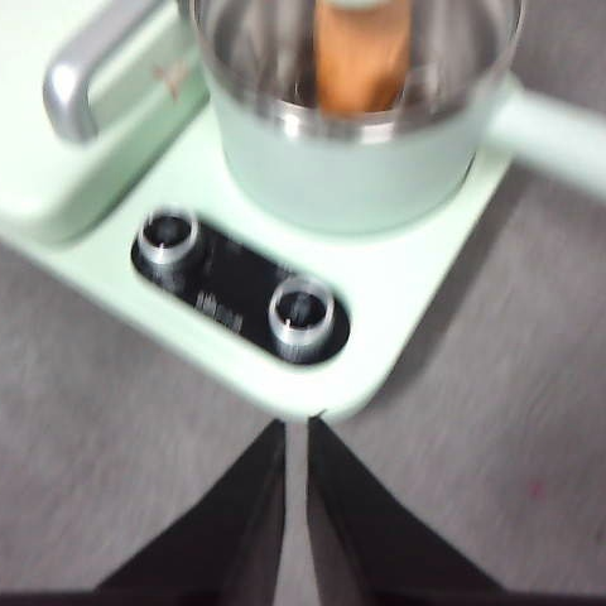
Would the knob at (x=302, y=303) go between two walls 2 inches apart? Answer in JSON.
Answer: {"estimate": true}
